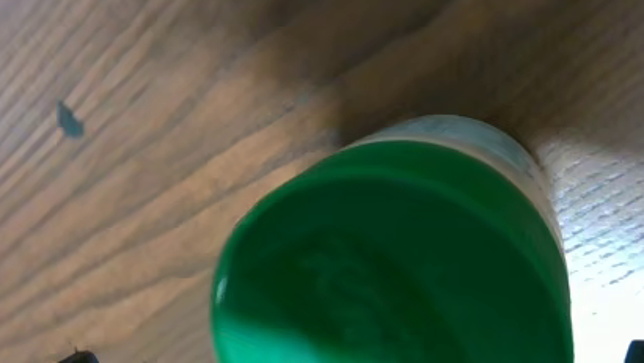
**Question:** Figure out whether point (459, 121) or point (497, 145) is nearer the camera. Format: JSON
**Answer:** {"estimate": "point (497, 145)"}

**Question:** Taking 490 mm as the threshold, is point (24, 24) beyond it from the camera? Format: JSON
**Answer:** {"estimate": false}

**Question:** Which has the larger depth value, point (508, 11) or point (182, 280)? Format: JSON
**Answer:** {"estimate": "point (182, 280)"}

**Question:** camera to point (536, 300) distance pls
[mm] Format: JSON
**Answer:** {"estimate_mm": 76}

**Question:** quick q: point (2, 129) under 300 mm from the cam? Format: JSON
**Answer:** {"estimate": true}

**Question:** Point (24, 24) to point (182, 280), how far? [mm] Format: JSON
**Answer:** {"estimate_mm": 118}

